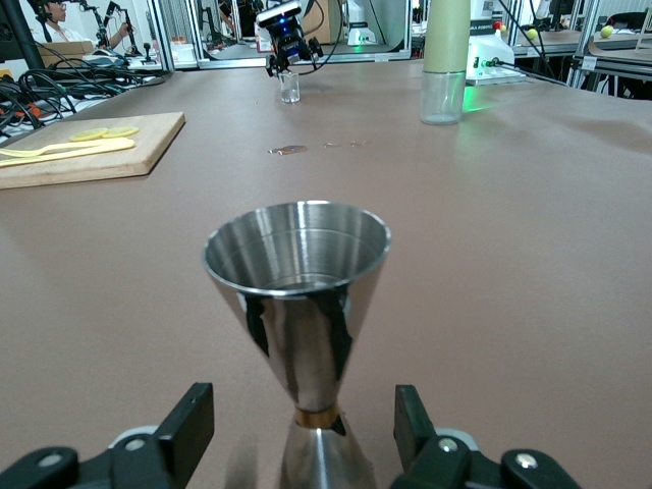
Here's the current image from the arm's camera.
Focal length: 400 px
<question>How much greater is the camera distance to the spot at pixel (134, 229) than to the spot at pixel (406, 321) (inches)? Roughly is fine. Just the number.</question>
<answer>5</answer>
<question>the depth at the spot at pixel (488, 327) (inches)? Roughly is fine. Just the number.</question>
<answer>9</answer>
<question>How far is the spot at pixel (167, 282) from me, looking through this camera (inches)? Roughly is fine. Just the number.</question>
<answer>11</answer>
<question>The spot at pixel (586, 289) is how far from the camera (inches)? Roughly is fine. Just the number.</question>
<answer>10</answer>
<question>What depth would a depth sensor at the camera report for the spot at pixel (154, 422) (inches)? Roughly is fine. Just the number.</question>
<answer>7</answer>
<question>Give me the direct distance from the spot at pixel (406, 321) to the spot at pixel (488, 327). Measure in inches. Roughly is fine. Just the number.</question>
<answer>2</answer>
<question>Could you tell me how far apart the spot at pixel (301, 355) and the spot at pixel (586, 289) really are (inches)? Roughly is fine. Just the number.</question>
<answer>10</answer>
